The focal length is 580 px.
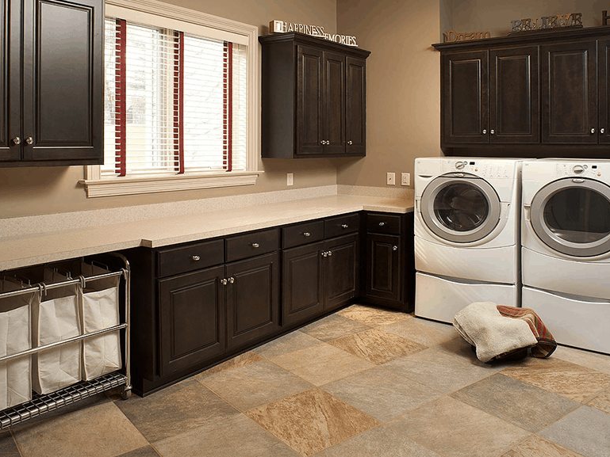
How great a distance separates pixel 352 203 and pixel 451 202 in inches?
33.7

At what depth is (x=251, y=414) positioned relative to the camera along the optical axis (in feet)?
9.41

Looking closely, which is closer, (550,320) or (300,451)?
(300,451)

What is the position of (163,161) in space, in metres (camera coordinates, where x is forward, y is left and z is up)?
(3.92, 0.96, 0.45)

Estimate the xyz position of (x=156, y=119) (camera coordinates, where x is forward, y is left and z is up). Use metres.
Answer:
(3.84, 0.99, 0.73)

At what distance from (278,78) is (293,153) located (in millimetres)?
594

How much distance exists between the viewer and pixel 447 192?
13.9 feet

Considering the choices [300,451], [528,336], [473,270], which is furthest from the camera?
[473,270]

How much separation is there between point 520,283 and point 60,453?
3.05 meters

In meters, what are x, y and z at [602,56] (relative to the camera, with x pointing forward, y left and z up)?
(3.93, -2.03, 1.18)

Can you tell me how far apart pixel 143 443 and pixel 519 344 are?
86.0 inches

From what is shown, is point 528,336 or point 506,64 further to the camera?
point 506,64

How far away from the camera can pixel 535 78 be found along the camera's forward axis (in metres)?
4.20

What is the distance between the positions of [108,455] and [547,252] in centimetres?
289

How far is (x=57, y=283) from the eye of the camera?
8.78 ft

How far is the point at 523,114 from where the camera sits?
4.27m

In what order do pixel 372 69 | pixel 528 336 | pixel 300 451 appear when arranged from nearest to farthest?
pixel 300 451, pixel 528 336, pixel 372 69

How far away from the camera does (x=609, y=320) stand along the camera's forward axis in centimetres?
363

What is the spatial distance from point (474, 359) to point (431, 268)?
0.90 m

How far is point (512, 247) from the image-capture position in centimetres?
395

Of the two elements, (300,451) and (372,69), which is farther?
(372,69)

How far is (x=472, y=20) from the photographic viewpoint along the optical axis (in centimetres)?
477

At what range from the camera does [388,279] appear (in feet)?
15.1
